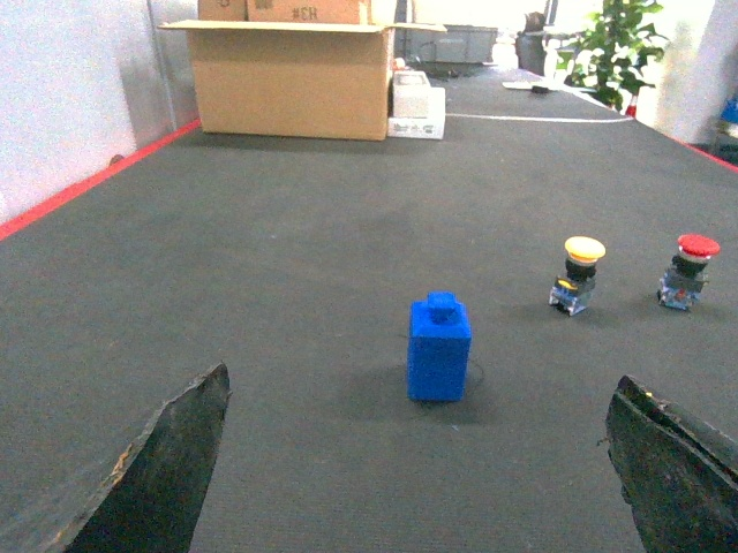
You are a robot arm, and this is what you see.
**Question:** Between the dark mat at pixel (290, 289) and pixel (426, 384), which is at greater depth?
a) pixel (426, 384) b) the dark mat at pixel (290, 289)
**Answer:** b

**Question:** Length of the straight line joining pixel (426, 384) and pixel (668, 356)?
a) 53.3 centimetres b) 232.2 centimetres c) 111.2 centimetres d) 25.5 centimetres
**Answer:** d

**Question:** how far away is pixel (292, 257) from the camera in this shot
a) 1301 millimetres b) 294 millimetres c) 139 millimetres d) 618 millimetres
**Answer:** d

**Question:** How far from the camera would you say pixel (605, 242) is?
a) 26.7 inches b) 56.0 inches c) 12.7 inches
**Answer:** a

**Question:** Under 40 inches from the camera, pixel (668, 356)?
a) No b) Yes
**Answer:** b

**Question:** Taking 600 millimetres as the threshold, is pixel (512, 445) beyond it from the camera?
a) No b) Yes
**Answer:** a

